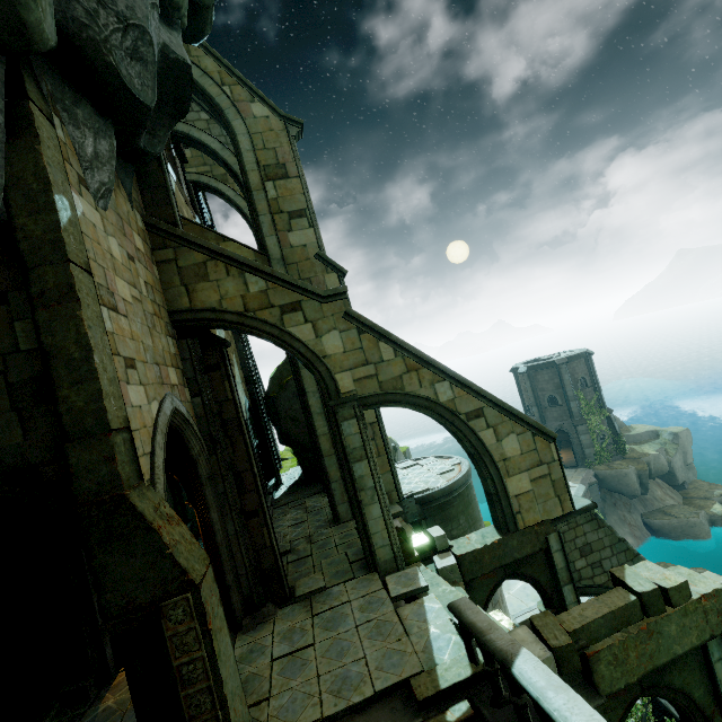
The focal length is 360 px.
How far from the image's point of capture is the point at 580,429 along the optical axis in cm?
3175

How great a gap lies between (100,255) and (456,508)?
14.3 m

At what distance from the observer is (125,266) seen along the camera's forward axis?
6.94 metres

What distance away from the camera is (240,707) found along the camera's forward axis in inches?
206

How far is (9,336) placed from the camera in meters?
4.89

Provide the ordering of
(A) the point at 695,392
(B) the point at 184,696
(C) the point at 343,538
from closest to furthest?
(B) the point at 184,696 < (C) the point at 343,538 < (A) the point at 695,392

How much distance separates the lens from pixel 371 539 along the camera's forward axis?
30.7 feet

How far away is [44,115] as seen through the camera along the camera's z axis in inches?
216

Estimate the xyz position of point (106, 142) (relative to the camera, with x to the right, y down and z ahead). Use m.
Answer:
(-4.63, -3.97, 6.57)

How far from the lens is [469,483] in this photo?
626 inches

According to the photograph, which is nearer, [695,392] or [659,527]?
[659,527]

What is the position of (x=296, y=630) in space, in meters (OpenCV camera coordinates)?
(-1.44, 5.97, 8.01)

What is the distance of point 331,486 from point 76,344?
10216 mm

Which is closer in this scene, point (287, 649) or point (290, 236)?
point (287, 649)

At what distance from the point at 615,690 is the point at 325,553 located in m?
7.63

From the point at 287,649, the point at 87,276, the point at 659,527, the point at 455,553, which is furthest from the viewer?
the point at 659,527

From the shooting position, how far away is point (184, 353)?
9.03 meters

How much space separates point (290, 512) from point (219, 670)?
1175 cm

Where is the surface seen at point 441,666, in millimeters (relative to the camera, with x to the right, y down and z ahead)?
(1341, 5075, 6004)

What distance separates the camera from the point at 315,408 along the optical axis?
13.6 metres

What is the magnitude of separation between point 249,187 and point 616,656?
53.7 feet

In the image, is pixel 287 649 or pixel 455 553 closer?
pixel 287 649

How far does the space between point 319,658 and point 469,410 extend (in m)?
6.73
